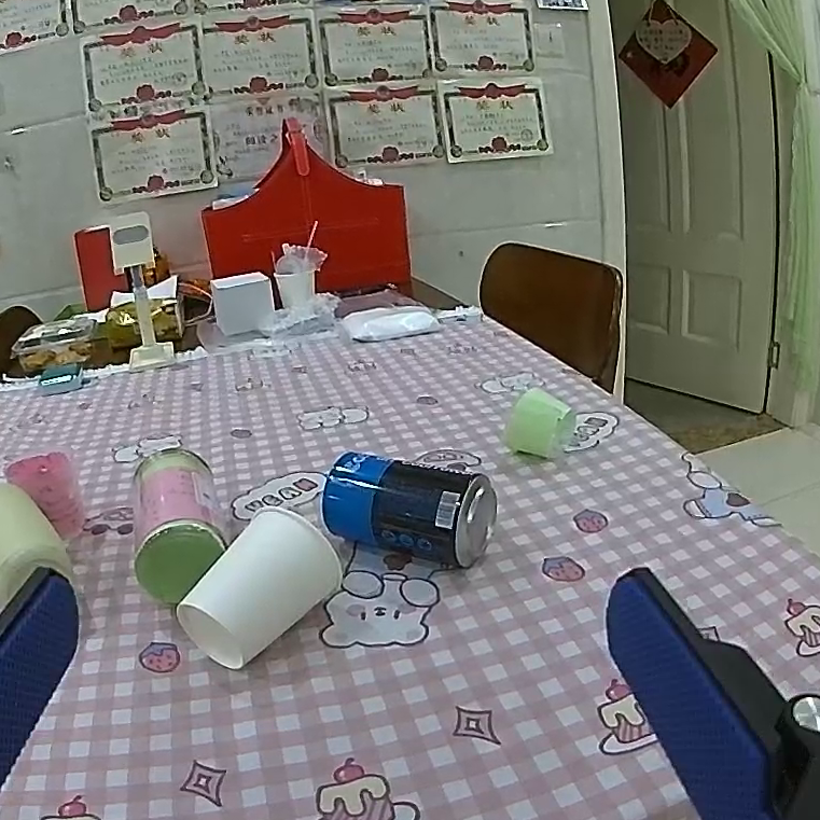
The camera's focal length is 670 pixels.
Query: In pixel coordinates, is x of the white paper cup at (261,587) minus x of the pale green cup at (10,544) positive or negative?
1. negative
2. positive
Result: 2
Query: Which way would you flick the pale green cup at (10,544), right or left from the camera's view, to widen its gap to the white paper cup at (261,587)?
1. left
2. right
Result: 1
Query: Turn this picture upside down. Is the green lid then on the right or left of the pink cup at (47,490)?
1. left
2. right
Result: 1
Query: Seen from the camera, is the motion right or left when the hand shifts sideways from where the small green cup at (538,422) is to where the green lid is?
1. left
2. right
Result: 1
